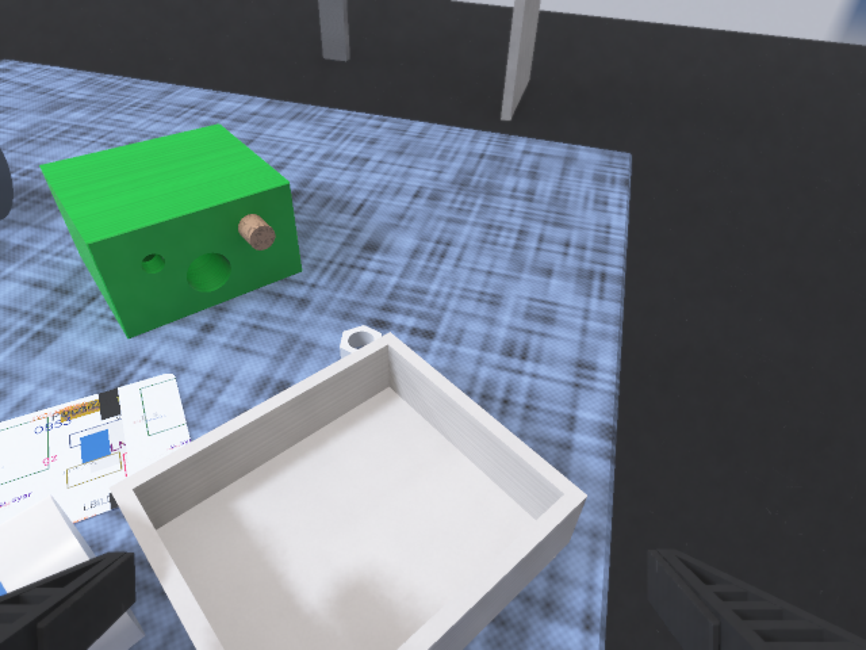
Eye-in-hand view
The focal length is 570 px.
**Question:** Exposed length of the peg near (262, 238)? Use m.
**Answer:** about 0.01 m

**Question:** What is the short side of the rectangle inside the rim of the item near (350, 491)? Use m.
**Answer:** about 0.08 m

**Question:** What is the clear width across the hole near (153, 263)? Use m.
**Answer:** about 0.01 m

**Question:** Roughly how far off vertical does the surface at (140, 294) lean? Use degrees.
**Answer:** about 0 degrees

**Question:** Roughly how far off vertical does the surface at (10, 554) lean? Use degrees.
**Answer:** about 89 degrees

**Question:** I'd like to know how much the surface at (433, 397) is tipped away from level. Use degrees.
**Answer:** about 90 degrees

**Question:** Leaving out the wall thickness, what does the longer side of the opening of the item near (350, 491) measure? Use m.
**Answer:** about 0.09 m

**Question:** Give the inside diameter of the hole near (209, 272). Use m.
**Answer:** about 0.02 m

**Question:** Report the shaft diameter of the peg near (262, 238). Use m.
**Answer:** about 0.01 m

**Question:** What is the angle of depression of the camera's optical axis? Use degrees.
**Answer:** about 42 degrees

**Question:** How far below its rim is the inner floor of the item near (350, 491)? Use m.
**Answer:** about 0.02 m

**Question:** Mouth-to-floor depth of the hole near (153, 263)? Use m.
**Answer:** about 0.01 m

